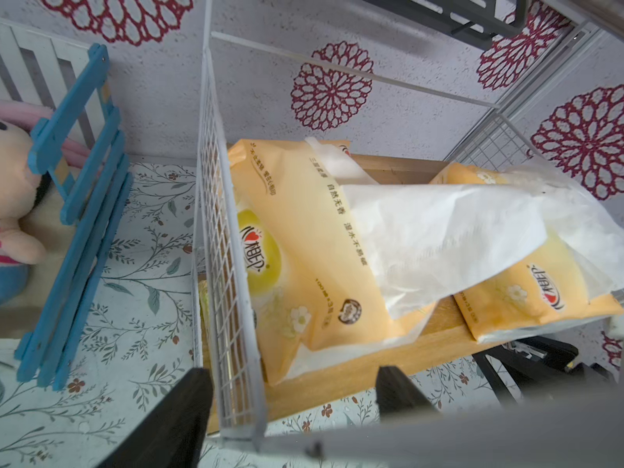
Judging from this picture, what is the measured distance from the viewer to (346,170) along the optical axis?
158 millimetres

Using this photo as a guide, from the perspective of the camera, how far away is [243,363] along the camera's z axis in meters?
0.081

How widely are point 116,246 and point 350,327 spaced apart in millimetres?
409

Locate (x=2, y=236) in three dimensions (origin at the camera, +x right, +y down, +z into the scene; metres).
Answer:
(-0.286, 0.002, 0.227)

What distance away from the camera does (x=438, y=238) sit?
124 millimetres

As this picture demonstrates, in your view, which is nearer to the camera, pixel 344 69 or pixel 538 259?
pixel 538 259

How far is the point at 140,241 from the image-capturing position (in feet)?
1.300

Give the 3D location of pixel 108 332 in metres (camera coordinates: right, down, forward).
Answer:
(-0.261, 0.119, 0.324)

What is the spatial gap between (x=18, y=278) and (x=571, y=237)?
0.481m

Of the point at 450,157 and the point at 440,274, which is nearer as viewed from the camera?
the point at 440,274

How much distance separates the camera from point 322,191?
0.135 meters

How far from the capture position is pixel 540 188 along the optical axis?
21.6cm

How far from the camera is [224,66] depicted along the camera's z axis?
0.421m

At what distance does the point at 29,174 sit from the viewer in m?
0.234

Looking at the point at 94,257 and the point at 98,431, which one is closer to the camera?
the point at 98,431

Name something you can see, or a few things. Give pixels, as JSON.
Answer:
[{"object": "wire side panel", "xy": [227, 324]}]

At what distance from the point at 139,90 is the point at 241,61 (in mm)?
172

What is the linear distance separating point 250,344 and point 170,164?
51.2cm
